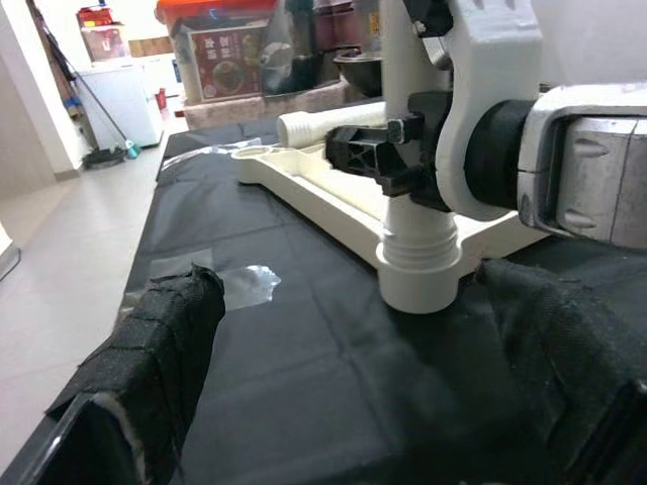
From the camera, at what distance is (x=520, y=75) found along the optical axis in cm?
16.4

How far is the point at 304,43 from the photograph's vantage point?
3.823 feet

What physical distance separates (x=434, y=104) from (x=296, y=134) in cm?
37.5

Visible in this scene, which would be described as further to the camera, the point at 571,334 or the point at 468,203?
the point at 468,203

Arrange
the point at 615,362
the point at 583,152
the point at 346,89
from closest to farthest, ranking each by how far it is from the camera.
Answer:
1. the point at 615,362
2. the point at 583,152
3. the point at 346,89

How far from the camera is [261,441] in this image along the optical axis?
0.665 feet

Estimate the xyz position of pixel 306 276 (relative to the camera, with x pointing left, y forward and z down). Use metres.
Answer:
(0.012, 0.323, 0.024)

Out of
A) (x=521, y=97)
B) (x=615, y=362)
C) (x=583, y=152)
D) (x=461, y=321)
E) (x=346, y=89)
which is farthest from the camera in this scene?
(x=346, y=89)

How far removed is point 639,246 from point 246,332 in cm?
21.7

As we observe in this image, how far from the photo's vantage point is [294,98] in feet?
3.855

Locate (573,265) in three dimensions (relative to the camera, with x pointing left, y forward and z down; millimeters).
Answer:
(-181, 294, 14)

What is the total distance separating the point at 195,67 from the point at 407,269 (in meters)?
1.070

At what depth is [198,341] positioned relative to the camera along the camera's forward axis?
0.083 m

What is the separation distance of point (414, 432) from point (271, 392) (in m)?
0.079

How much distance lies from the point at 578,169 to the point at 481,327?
0.443 feet

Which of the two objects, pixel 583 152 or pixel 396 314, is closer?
pixel 583 152

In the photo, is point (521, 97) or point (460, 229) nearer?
point (521, 97)

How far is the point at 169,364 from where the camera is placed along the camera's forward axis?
7.1 cm

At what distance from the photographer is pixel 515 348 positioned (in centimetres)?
8.6

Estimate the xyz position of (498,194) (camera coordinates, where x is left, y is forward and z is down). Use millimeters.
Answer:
(-71, 164, -21)

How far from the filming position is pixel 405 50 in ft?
0.627

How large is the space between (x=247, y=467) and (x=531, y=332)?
16.0cm

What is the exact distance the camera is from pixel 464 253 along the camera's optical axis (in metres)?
0.281
